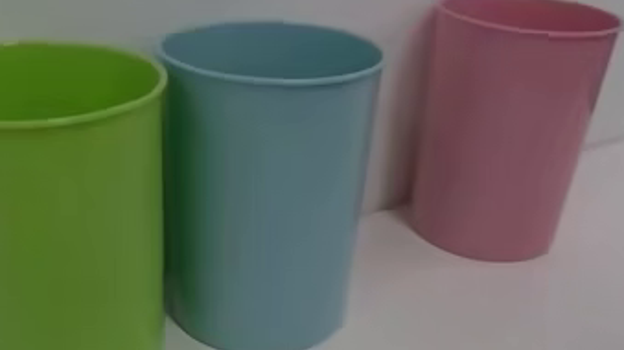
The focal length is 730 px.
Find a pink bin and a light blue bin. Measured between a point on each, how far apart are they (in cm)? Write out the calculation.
Pink bin: pixel (510, 107), depth ≈ 63.0 cm
Light blue bin: pixel (264, 155), depth ≈ 48.0 cm
Gap across the image ≈ 22.8 cm
Depth gap = 63.0 - 48.0 = 15.0 cm
Straight-line distance = √(gap across the image² + depth gap²) = √(22.8² + 15.0²) = 27.3 cm
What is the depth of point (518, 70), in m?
0.612
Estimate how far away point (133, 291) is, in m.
0.470
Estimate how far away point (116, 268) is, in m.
0.450
